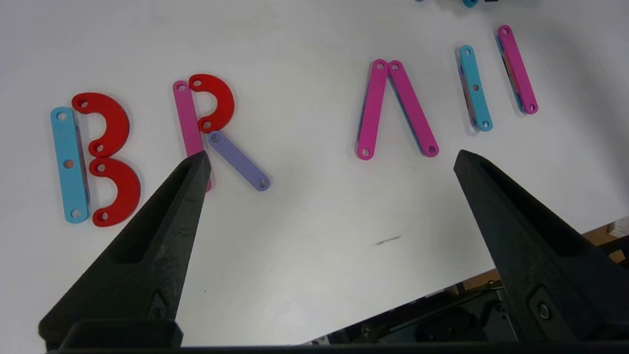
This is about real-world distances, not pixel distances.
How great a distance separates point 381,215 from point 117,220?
0.284 m

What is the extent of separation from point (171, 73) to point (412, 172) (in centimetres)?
30.8

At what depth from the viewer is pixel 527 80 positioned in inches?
17.09

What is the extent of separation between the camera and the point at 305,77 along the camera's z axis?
1.272ft

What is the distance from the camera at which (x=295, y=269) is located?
347 mm

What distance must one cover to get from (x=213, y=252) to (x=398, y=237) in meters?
0.211

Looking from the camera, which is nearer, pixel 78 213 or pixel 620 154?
pixel 78 213

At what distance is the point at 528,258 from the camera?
0.279ft

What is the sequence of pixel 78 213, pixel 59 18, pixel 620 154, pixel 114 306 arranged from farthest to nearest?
1. pixel 620 154
2. pixel 59 18
3. pixel 78 213
4. pixel 114 306

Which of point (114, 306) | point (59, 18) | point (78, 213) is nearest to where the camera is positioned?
point (114, 306)

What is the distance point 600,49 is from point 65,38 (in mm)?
724

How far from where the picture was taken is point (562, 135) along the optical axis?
1.439 ft

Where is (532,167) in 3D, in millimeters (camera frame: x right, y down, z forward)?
(296, -10, 421)

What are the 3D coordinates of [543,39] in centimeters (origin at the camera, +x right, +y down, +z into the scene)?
(34.2, -19.9, 46.3)

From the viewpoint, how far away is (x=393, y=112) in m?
0.400

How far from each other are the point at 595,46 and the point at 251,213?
1.852 feet

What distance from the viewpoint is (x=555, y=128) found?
0.439 m

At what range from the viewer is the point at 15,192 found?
314 mm

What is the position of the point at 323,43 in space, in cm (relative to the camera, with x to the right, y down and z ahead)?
(1.5, -16.6, 40.0)

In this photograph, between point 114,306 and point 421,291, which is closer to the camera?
point 114,306

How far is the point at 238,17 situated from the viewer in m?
0.386

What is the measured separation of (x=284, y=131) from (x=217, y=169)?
3.44 inches

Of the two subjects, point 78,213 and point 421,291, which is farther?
point 421,291
